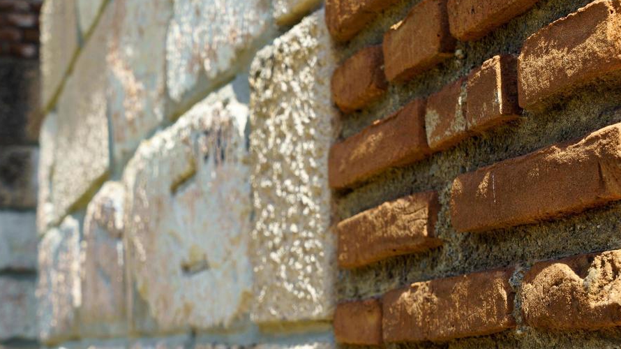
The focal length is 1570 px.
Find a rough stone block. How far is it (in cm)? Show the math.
Location: (293, 176)
Edges: (290, 318), (296, 26)
Apparent size = sqrt((296 - 290)^2 + (318 - 26)^2) = 292 px
Real size ≈ 32.2 cm
Depth = focal length * real size / apparent size = 1570 * 32.2 / 292 = 173.1 cm
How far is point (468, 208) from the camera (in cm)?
138.4
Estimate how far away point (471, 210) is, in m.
1.38
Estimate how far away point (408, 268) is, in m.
1.51
